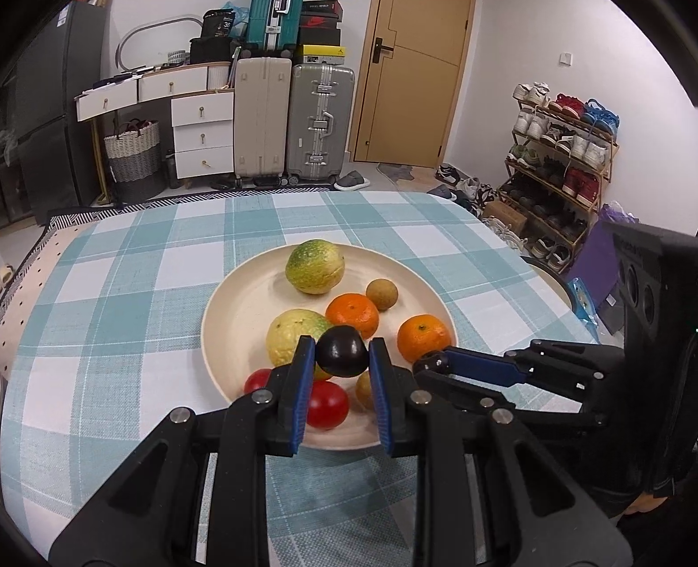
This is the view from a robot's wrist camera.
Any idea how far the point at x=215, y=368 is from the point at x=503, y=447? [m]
about 0.176 m

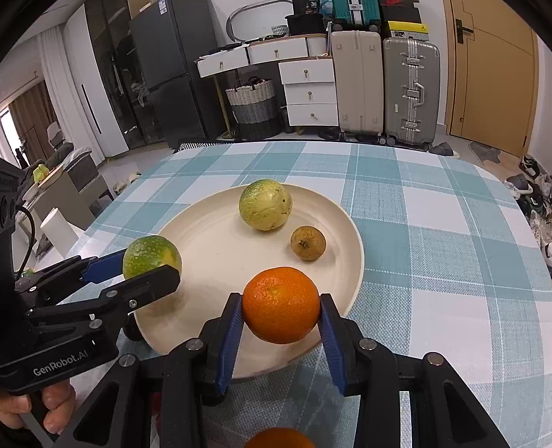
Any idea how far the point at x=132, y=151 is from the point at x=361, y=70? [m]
about 2.739 m

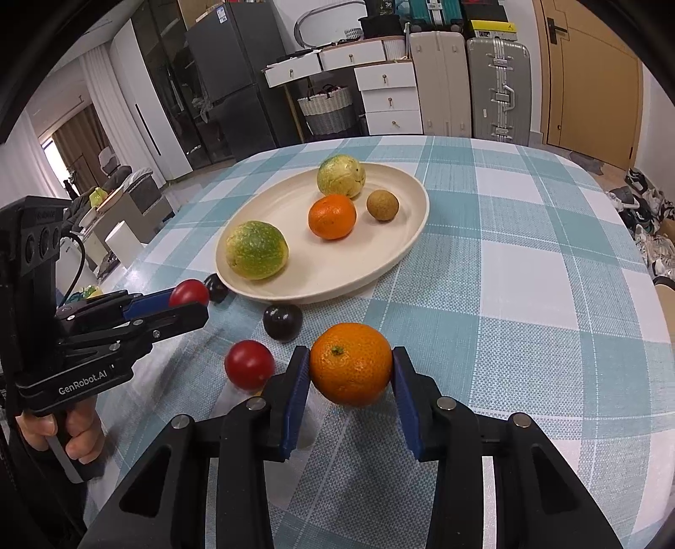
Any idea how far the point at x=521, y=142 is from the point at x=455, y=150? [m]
about 1.318 m

